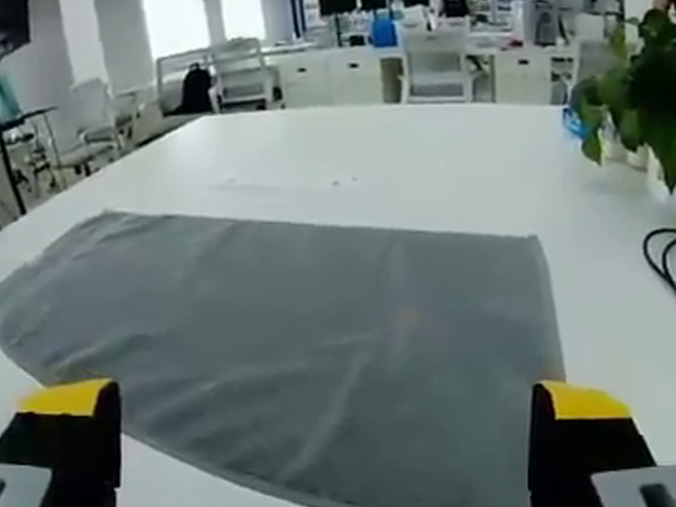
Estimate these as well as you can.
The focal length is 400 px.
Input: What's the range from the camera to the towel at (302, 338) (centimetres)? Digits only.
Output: 35.0
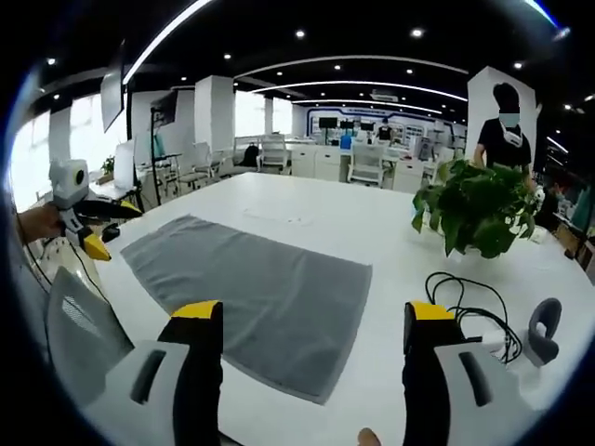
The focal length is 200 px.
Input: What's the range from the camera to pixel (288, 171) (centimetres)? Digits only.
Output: 320.0
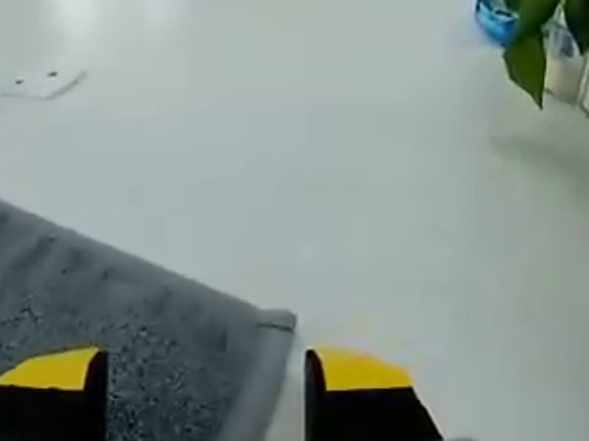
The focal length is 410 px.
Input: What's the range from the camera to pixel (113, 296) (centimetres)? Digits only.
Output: 15.4
